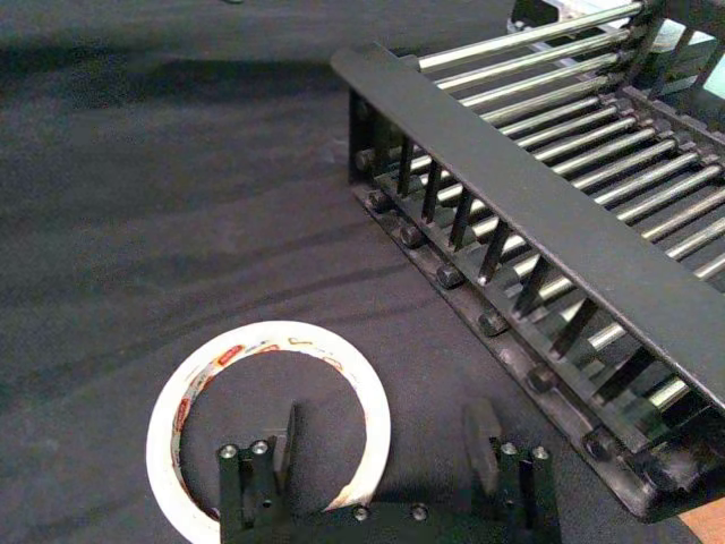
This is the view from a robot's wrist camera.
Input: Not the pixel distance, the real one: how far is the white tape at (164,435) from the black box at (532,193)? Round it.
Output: 16 cm
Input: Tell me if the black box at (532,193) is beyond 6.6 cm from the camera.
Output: yes
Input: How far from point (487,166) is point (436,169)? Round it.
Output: 6 cm
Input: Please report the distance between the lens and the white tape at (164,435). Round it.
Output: 17 cm
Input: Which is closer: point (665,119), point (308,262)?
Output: point (308,262)
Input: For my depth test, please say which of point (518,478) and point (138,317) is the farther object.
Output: point (138,317)
